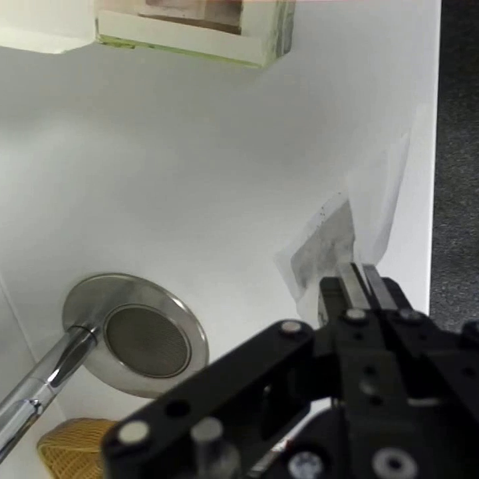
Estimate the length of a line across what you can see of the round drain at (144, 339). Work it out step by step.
True size ~ 12.8 cm
Endpoints: (113, 312), (181, 371)
Size in the image = sqrt((181 - 113)**2 + (371 - 312)**2) = 90 px
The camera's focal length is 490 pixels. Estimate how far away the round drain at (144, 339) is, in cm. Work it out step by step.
Depth = focal length * true size / size in the image = 490 * 12.8 / 90 = 69.7 cm
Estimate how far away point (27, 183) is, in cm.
60.4
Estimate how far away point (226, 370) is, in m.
0.103
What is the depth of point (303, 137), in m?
0.501
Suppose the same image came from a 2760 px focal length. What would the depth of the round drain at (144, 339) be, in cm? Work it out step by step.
Depth = focal length * true size / size in the image = 2760 * 12.8 / 90 = 392.5 cm
